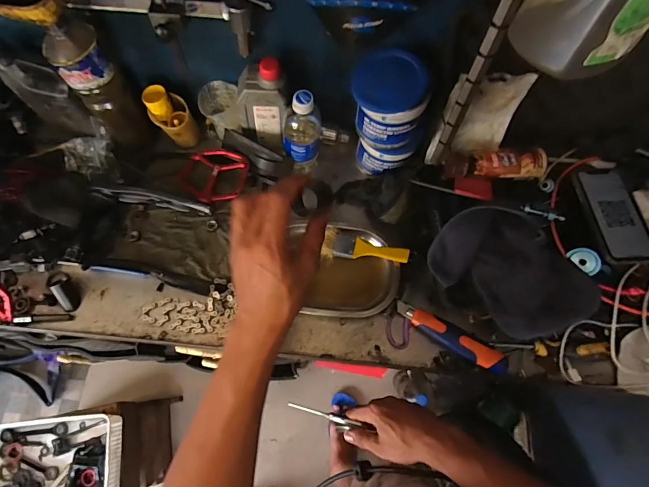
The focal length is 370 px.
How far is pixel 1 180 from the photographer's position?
1.866 feet

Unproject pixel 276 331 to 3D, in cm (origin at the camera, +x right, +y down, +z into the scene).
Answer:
(-4.5, 8.1, 33.8)

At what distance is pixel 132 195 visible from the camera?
614mm

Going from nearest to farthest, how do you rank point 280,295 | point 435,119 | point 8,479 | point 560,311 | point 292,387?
point 280,295
point 560,311
point 435,119
point 8,479
point 292,387

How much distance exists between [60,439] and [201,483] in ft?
2.779

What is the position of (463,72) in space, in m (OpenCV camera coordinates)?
(0.183, -0.230, 0.520)

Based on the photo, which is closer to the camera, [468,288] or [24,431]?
[468,288]

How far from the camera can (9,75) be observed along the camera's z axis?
52.7cm

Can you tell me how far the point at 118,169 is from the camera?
2.159ft

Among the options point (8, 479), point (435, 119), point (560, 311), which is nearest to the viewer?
point (560, 311)

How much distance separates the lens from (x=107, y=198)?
1.974 ft

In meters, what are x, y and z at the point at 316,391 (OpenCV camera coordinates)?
(-0.034, 0.529, 1.325)

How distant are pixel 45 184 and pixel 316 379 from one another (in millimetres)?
1046

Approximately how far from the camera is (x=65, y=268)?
0.586 m

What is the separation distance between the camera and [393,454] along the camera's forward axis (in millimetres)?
509

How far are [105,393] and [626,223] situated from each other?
155.4 cm

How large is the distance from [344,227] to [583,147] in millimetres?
401

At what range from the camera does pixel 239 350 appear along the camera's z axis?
1.101 feet

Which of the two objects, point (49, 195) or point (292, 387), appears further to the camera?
point (292, 387)

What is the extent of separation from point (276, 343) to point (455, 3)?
0.462m

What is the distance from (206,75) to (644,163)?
0.699 metres

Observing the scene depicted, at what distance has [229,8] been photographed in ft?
1.540

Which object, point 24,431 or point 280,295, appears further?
point 24,431
